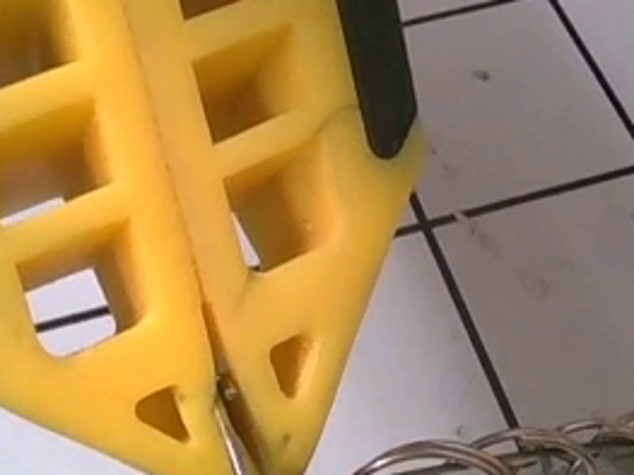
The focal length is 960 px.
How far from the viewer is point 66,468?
327 mm

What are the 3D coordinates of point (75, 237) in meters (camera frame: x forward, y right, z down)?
(0.079, -0.020, 0.000)

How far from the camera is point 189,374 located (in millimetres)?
86

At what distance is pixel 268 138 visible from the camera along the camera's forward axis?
0.280 ft

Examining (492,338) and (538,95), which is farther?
(538,95)

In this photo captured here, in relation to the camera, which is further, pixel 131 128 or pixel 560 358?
pixel 560 358

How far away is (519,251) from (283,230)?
292 mm

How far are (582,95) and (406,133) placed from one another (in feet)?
1.132

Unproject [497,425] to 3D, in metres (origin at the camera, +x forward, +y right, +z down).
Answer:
(0.344, 0.063, 0.066)

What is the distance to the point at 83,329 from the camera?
35.0cm

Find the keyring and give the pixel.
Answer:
(565, 473)

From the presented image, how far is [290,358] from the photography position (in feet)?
0.305

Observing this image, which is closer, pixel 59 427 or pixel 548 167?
pixel 59 427

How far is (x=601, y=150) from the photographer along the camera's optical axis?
1.320ft

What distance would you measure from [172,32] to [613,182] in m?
0.342

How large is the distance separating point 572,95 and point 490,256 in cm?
9.0

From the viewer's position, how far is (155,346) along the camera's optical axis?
0.084 m

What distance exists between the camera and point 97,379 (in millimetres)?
83
